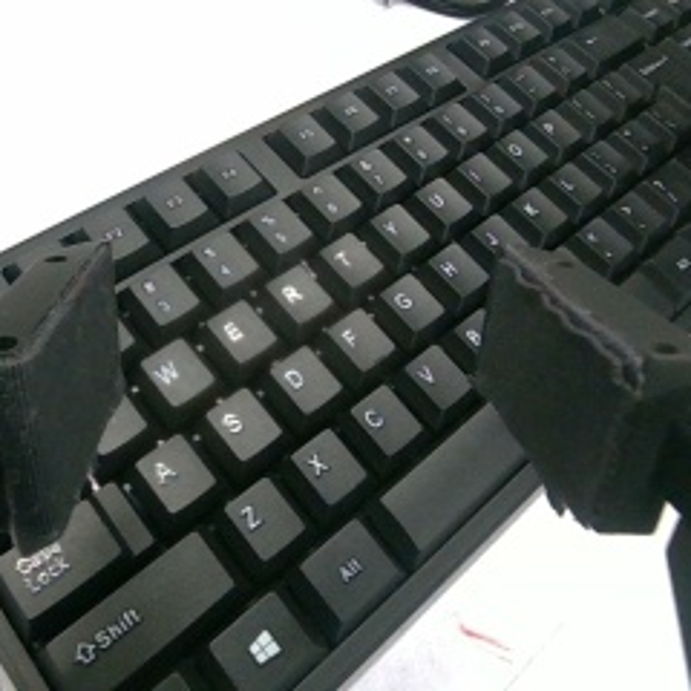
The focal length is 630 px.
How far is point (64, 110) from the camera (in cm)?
20.6
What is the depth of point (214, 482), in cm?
13.6
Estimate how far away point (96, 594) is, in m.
0.126
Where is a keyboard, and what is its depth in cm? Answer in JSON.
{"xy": [312, 476], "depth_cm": 13.9}
